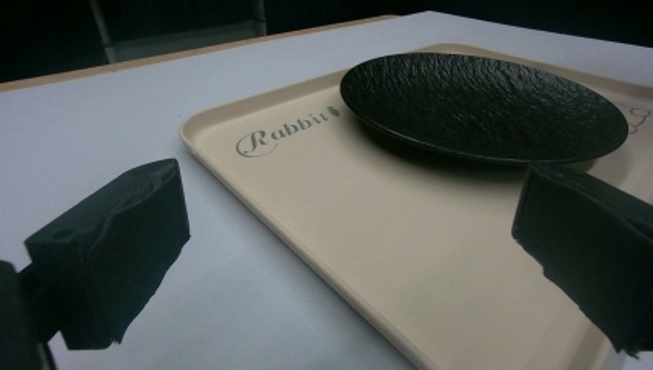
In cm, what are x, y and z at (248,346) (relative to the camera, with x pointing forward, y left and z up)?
(12.9, 3.0, -6.2)

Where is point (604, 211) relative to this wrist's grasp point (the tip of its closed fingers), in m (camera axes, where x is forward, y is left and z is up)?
(-0.044, -0.049, -0.010)

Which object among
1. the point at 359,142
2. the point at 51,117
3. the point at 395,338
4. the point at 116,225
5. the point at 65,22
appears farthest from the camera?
the point at 65,22

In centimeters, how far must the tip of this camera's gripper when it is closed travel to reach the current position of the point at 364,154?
13.4

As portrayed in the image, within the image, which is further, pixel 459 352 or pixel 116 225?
pixel 459 352

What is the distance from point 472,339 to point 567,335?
3.9 centimetres

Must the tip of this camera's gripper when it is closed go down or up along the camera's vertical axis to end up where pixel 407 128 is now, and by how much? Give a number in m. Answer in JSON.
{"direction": "up", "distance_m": 0.038}

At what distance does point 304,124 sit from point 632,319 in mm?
237

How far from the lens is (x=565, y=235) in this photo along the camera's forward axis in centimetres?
7.2

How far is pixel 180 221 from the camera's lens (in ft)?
0.260

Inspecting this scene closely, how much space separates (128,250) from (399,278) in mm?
120

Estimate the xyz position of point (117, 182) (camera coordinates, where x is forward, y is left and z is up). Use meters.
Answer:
(0.071, 0.044, 0.001)

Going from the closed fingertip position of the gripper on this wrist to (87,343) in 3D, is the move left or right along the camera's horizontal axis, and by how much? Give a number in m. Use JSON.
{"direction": "left", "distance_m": 0.047}

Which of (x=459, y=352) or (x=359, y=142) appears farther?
(x=359, y=142)

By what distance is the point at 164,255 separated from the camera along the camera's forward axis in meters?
0.074

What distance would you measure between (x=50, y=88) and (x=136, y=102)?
0.105 meters

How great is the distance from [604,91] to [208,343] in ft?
1.354

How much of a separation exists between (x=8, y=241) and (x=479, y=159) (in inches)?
10.18

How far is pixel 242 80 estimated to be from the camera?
360 millimetres

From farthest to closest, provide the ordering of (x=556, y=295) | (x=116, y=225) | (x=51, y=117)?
1. (x=51, y=117)
2. (x=556, y=295)
3. (x=116, y=225)

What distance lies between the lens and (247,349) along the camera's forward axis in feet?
0.419

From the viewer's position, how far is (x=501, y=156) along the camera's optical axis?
0.213m

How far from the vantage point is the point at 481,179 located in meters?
0.218

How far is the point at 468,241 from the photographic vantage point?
174 millimetres

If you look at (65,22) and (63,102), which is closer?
(63,102)

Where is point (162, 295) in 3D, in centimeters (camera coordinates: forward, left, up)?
(14.6, 7.2, -4.8)

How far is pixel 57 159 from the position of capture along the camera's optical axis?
9.05 inches
